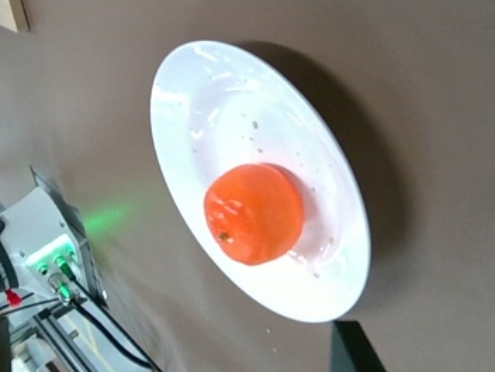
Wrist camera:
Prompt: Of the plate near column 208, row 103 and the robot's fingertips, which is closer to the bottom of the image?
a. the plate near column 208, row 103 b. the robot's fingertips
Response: b

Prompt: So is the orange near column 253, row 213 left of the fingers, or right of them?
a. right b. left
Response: a

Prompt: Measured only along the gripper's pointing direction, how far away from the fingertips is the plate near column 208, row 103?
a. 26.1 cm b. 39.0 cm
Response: a

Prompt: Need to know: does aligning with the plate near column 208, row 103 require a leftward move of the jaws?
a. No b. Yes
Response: a

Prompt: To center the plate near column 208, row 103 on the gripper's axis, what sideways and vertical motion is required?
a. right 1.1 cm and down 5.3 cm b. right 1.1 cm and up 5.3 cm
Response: b

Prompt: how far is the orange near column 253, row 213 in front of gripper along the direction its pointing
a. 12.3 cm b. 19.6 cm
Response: b

